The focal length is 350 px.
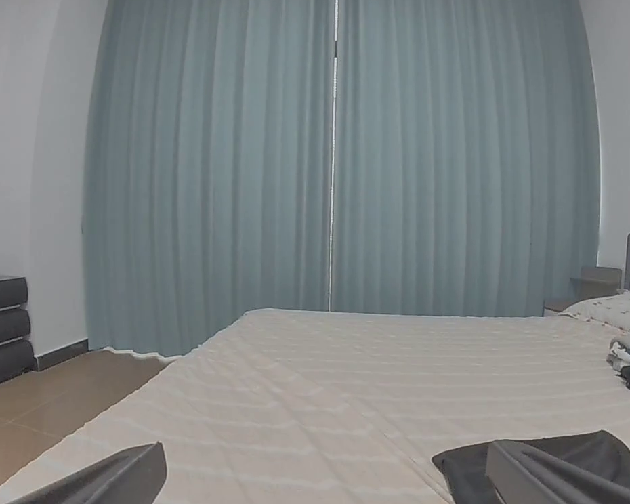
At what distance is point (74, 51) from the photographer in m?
1.836

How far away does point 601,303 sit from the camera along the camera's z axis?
1368 millimetres

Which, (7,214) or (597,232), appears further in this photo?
(597,232)

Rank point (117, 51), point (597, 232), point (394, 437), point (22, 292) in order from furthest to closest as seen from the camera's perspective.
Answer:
point (117, 51), point (597, 232), point (22, 292), point (394, 437)

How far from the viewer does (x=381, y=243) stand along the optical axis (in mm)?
1957

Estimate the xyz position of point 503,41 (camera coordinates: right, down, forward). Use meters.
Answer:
(1.160, -1.331, 1.854)

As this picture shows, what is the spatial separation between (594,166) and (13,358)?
357.3 cm

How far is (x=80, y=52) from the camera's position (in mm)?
1886

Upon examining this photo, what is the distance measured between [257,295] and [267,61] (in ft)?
4.585

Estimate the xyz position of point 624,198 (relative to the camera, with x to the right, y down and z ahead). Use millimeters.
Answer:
(1760, -339, 1591)

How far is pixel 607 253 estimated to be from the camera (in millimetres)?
1737

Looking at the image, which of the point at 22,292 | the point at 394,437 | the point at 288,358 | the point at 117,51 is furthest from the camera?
the point at 117,51

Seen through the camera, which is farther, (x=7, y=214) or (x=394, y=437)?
(x=7, y=214)

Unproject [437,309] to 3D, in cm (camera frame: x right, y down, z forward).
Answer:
(70.2, 32.8, 193.4)

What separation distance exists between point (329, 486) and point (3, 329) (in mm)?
1968

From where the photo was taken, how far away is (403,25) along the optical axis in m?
1.913

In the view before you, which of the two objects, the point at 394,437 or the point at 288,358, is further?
the point at 288,358

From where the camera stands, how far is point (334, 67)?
6.388 feet

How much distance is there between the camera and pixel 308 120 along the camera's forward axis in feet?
6.453

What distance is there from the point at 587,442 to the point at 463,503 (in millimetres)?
283

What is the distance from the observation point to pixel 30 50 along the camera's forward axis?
1.629 metres

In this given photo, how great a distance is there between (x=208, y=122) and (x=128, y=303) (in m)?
1.230

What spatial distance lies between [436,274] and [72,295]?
2.255 metres
